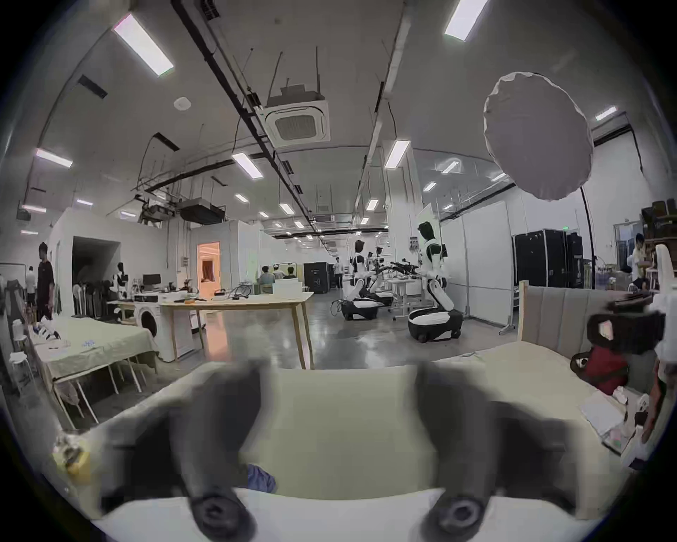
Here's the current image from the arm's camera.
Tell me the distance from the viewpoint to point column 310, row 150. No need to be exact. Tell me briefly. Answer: In this image, the depth of point column 310, row 150 is roughly 5.9 m.
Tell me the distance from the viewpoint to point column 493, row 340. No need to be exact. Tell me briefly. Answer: In this image, the depth of point column 493, row 340 is roughly 1.9 m.
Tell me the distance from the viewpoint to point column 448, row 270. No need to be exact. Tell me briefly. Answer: In this image, the depth of point column 448, row 270 is roughly 3.6 m.
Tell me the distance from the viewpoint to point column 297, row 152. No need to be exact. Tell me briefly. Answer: In this image, the depth of point column 297, row 152 is roughly 5.9 m.
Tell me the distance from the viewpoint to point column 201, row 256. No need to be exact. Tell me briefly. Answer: In this image, the depth of point column 201, row 256 is roughly 6.6 m.
